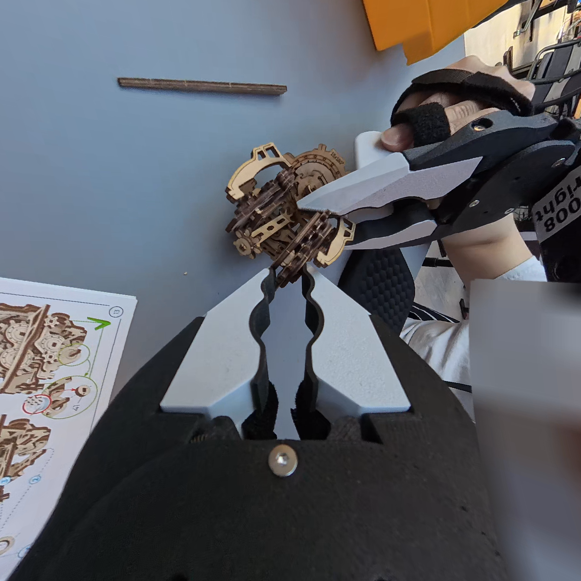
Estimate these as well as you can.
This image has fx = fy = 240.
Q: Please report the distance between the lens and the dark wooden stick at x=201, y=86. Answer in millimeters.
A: 137
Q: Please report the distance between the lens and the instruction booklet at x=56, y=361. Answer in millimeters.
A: 122
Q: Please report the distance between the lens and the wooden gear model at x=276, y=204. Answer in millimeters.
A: 142
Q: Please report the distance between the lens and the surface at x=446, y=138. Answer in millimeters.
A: 135
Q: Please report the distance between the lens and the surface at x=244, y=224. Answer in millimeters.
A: 143
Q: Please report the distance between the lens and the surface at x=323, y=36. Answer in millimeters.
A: 192
